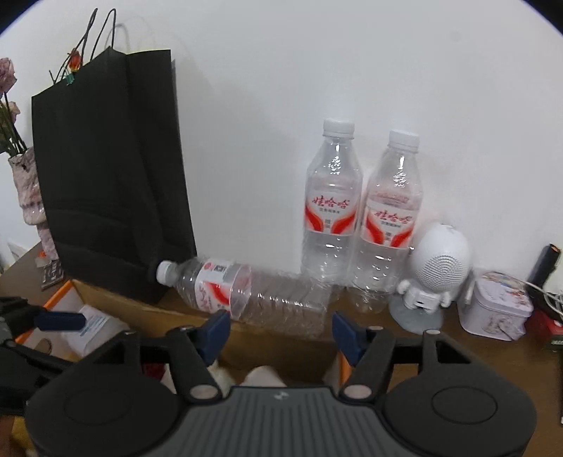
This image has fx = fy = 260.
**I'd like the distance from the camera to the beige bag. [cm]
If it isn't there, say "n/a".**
n/a

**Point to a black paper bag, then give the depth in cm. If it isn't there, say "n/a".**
[113, 175], 23.5 cm

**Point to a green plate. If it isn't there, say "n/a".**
n/a

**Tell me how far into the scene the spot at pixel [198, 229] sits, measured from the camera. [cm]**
39.5 cm.

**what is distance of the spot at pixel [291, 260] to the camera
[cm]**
38.8 cm.

